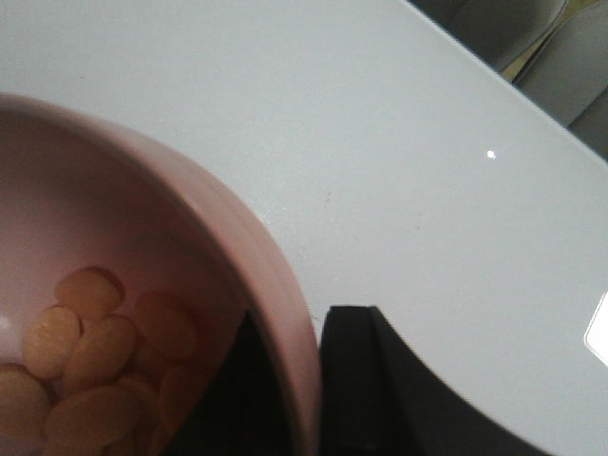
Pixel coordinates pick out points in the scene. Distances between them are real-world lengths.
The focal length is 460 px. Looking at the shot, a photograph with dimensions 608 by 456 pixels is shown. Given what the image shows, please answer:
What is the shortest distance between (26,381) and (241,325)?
0.09 m

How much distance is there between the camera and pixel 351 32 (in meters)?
0.53

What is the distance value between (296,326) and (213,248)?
0.03 metres

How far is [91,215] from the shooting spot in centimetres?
14.4

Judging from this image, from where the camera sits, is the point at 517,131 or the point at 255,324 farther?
the point at 517,131

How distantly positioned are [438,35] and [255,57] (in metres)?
0.25

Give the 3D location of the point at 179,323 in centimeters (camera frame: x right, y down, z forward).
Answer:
(-4.2, 3.5, 15.3)

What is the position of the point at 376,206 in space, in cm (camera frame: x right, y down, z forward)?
(6.3, -1.1, 42.7)

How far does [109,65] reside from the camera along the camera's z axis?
0.41m

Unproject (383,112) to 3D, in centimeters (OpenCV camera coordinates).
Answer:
(7.9, -11.1, 48.7)

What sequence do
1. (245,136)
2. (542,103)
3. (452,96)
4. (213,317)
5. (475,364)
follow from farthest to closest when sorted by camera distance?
(542,103), (452,96), (245,136), (475,364), (213,317)

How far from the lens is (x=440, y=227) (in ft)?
1.44

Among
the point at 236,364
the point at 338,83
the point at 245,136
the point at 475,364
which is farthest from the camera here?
the point at 338,83

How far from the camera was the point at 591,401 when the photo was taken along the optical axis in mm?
399

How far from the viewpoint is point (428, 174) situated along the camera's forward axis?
466 millimetres

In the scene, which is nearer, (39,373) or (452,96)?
(39,373)

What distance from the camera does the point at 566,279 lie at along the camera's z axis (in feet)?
1.49

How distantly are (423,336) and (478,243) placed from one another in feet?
0.39

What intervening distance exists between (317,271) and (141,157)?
28.2 centimetres

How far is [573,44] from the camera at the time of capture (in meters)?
0.66

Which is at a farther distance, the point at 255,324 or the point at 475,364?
the point at 475,364

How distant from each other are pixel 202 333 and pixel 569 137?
567mm

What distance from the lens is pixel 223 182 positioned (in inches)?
15.33
